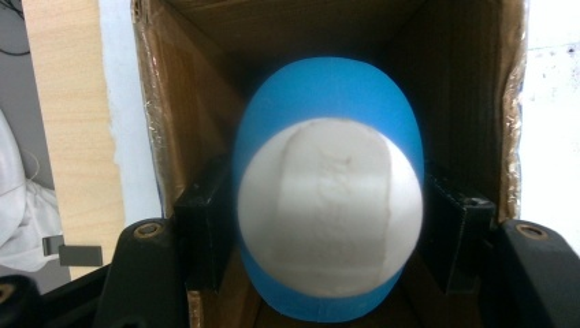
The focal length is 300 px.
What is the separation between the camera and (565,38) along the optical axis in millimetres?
220

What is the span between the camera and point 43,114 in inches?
11.10

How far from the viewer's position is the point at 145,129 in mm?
261

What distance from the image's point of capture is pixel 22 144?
989 millimetres

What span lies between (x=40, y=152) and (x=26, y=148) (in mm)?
48

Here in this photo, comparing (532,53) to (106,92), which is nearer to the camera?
(532,53)

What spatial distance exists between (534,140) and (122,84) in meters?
0.34

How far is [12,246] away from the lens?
0.96 meters

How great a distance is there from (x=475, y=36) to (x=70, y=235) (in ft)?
1.18

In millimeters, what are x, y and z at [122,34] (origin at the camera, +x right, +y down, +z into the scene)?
(-145, -112, 255)

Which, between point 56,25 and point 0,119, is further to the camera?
point 0,119

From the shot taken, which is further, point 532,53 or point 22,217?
point 22,217

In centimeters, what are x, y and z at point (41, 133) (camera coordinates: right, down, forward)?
(-82.9, -10.4, 98.2)

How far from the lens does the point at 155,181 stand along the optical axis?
0.27 meters

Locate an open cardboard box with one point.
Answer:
[199, 101]

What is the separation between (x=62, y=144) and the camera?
0.928 ft

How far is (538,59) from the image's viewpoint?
223 millimetres

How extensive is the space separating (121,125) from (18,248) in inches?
41.82
